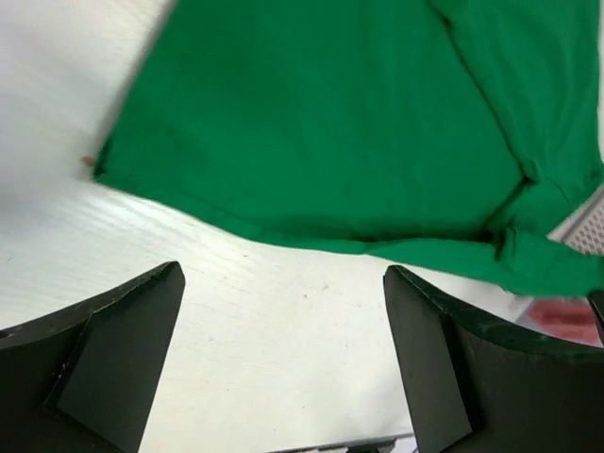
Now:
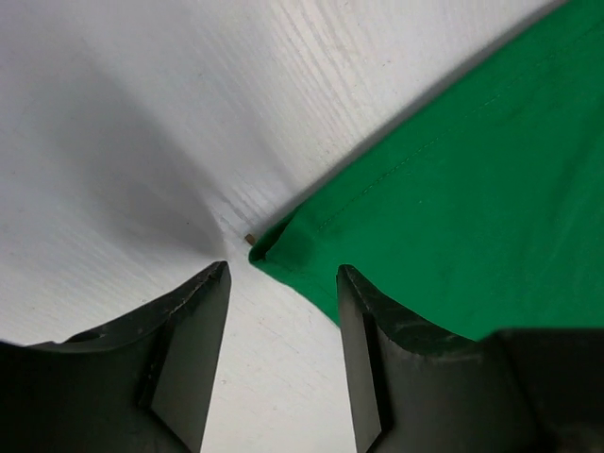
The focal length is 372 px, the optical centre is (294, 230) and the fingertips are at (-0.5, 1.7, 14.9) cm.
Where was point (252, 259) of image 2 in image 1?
[95, 178]
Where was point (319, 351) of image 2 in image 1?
[223, 264]
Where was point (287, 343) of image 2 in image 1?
[187, 266]
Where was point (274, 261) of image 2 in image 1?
[114, 172]
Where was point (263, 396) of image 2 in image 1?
[193, 329]
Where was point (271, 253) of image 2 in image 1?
[109, 164]
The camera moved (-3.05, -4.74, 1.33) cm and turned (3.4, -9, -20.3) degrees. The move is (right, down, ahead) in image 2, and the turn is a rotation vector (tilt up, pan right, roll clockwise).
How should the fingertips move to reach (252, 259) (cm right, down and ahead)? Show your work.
In image 1: (95, 178)
Lens distortion: small
Corrected for the turn = (95, 178) rotated by (-3.4, 9, 20.3) degrees = (189, 151)
Disparity in y = 151 − 259 = -108 px
Pixels from centre = 151 − 230 = -79 px
Depth = (focal length × move down − pixels from centre × move ahead) / disparity = (372 × (-4.74) − (-79) × 1.33) / (-108) = (-1763.28 − (-105.07)) / (-108) = -1658.21 / (-108) = 15.4 cm
Right of the camera = (x − centre x) × depth / focal length = (252 − 294) × 15.4 / 372 = -1.7 cm
Down from the camera = (y − centre y) × depth / focal length = (259 − 230) × 15.4 / 372 = 1.2 cm
Offset = (right, down, depth) − fingertips = (-1.7, 1.2, 15.4) − (-0.5, 1.7, 14.9) = (-1.2, -0.5, 0.5) cm
Between the fingers? maybe
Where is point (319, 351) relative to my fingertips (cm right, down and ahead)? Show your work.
In image 1: (223, 264)
Lens distortion: small
Corrected for the turn = (223, 264) rotated by (-3.4, 9, 20.3) degrees = (270, 269)
Disparity in y = 269 − 351 = -82 px
Pixels from centre = 269 − 230 = 39 px
Depth = (focal length × move down − pixels from centre × move ahead) / disparity = (372 × (-4.74) − 39 × 1.33) / (-82) = (-1763.28 − 51.87) / (-82) = -1815.15 / (-82) = 22.1 cm
Right of the camera = (x − centre x) × depth / focal length = (319 − 294) × 22.1 / 372 = 1.5 cm
Down from the camera = (y − centre y) × depth / focal length = (351 − 230) × 22.1 / 372 = 7.2 cm
Offset = (right, down, depth) − fingertips = (1.5, 7.2, 22.1) − (-0.5, 1.7, 14.9) = (2.0, 5.5, 7.2) cm
Between the fingers? no
